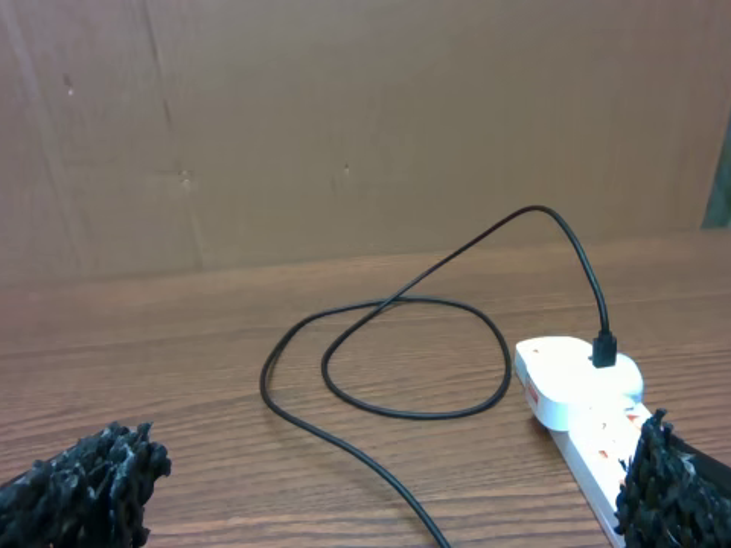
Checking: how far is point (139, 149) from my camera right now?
Somewhere near 22.8 in.
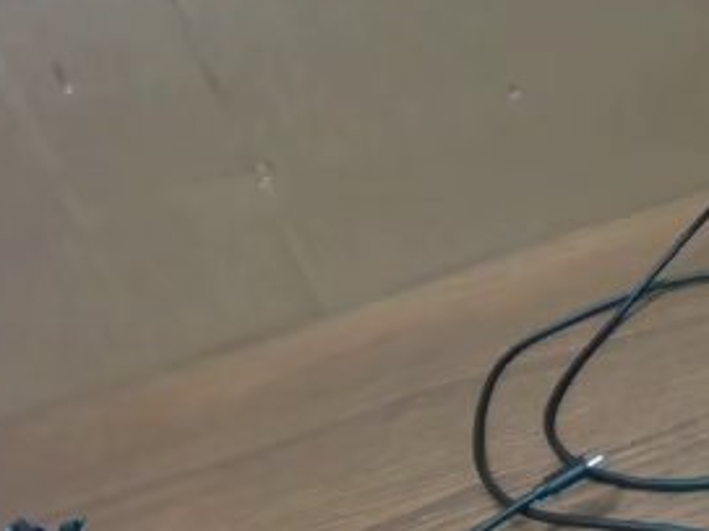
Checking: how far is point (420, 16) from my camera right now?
Somewhere near 22.5 in.
